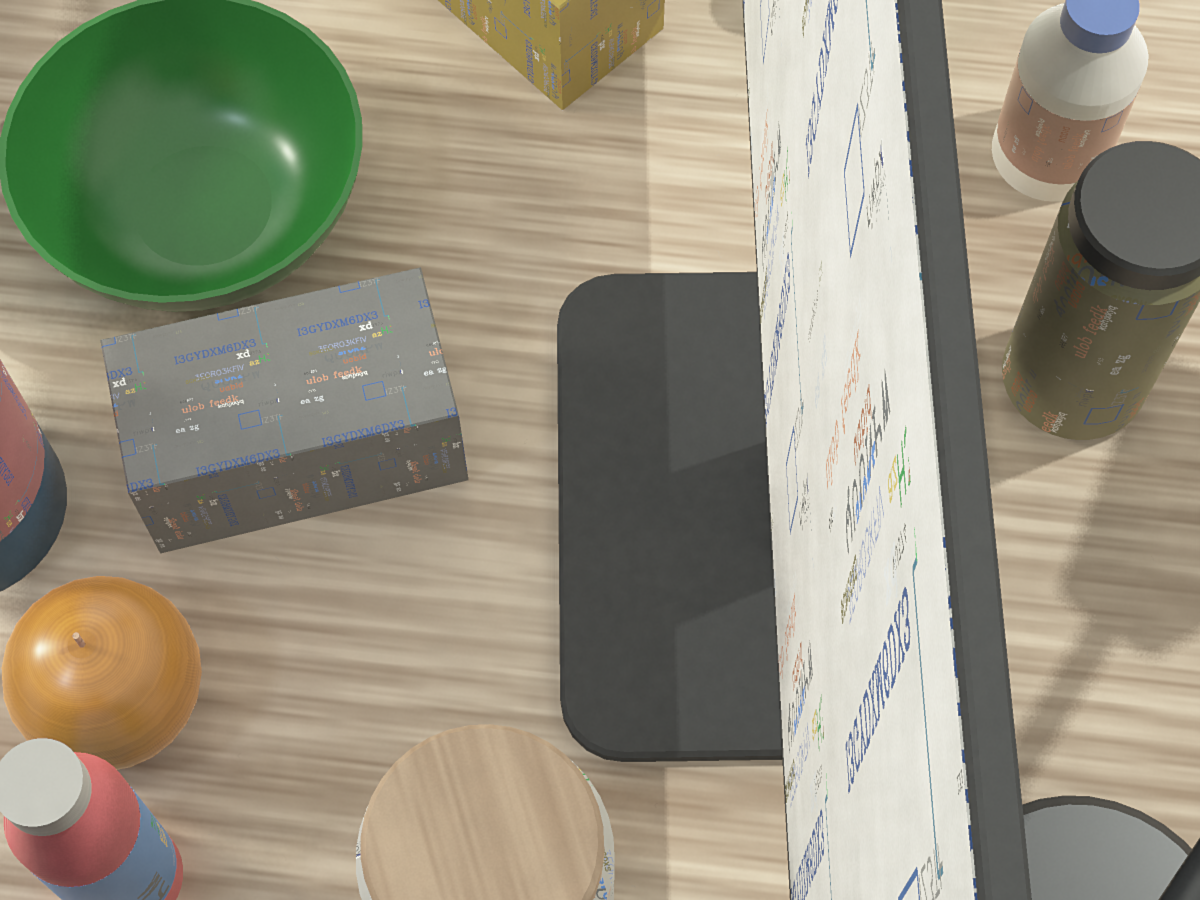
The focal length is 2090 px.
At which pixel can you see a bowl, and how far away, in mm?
(181, 152), 955 mm

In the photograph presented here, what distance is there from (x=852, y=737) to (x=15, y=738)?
431 millimetres

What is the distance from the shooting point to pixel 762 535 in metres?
0.871

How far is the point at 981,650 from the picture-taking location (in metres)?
0.380

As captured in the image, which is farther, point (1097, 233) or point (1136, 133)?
point (1136, 133)

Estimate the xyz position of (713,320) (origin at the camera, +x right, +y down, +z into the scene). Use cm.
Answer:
(4.9, -5.6, 91.2)

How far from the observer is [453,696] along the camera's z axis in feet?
2.800

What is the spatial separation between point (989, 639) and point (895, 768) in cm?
9.2

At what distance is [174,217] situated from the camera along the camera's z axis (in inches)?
37.04

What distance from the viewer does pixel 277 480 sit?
2.767ft

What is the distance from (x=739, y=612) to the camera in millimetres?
857

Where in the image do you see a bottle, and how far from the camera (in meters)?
(1069, 94), 0.876 meters

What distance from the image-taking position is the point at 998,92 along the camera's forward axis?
97.2cm

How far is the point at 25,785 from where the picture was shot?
2.277 ft

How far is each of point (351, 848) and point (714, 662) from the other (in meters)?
0.163

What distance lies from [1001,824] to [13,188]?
640 millimetres

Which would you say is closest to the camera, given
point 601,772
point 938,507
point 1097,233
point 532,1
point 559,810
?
point 938,507

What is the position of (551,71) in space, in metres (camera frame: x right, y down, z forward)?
(-0.022, -0.171, 0.947)

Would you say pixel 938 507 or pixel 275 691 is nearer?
pixel 938 507
